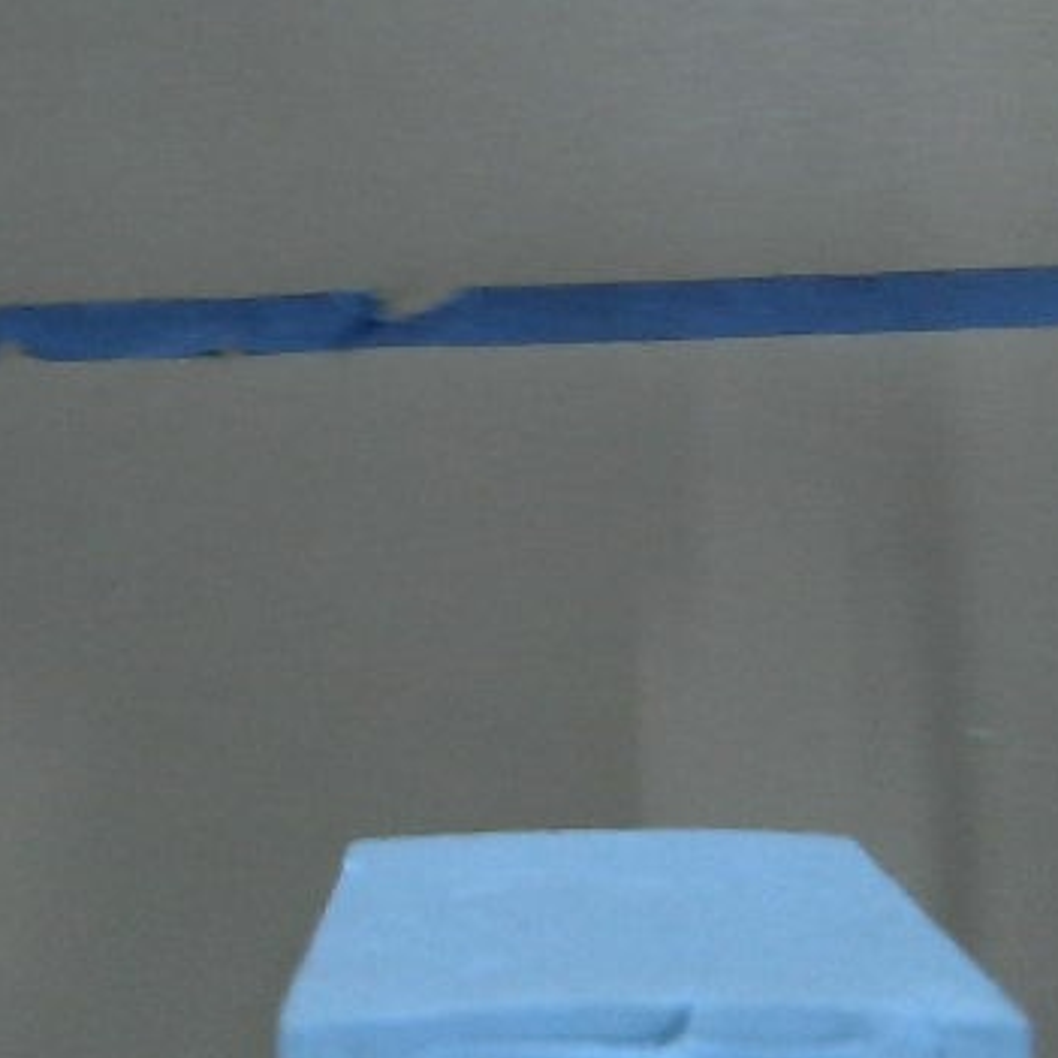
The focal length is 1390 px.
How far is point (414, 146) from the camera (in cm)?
23.7
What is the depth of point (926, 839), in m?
0.226
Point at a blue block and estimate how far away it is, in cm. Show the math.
Pixel: (589, 978)
Edge pixels: (296, 979), (984, 979)
Size in pixels = 984 - 296 = 688 px
Real size ≈ 6.5 cm
Distance = focal length × real size / size in pixels = 1390 × 6.5 / 688 = 13.1 cm
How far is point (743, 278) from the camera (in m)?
0.233
